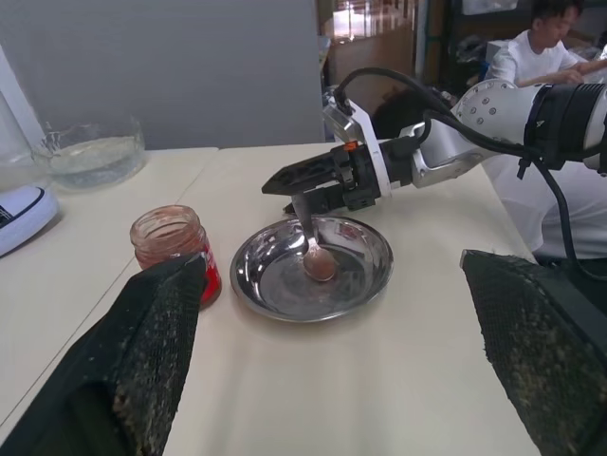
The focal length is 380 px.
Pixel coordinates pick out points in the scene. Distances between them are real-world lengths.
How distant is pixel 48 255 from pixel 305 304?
31.7 cm

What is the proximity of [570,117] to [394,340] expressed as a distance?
0.209 metres

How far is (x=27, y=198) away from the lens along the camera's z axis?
1.493 ft

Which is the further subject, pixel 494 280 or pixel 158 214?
pixel 158 214

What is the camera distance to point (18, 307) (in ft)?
1.163

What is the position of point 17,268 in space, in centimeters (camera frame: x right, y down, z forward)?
(-31.4, 4.1, 40.9)

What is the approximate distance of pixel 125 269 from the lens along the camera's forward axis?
38.6 cm

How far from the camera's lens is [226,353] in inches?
11.07

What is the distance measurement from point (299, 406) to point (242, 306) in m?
0.104

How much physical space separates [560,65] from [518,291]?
4.745 ft

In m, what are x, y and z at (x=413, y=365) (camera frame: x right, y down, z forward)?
(0.075, 0.092, 0.257)

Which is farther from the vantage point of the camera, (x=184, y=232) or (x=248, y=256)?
(x=248, y=256)

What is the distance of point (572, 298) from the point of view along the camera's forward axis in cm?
6.5

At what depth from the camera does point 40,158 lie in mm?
523

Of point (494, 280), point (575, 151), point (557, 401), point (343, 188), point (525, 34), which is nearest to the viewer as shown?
point (557, 401)

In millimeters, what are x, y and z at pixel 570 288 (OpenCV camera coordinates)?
(48, 10, 67)

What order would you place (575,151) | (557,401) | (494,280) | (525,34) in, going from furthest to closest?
(525,34)
(575,151)
(494,280)
(557,401)

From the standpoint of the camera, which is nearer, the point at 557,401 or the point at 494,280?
the point at 557,401

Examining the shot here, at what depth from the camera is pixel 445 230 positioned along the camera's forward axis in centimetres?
37.5

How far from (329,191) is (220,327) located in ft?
0.518

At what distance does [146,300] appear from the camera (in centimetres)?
6.9

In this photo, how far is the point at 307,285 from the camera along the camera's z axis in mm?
323

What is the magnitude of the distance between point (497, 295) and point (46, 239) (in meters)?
0.512
